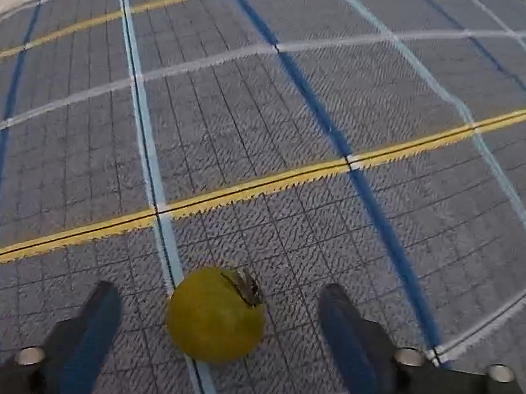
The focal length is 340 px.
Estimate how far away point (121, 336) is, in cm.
14.0
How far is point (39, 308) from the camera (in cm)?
14.7
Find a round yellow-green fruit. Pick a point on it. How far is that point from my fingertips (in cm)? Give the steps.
Where the fingertips would meet: pixel (217, 286), depth ≈ 13.1 cm
Round yellow-green fruit: pixel (216, 316), depth ≈ 11.4 cm
Ahead = object depth - fingertip depth = 11.4 - 13.1 = -1.7 cm
Right of the fingertips ≈ 0.0 cm
Down from the fingertips ≈ 0.6 cm
Total distance = √(ahead² + right² + down²) = √((-1.7)² + 0.0² + 0.6²) = 1.8 cm
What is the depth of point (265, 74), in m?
0.217
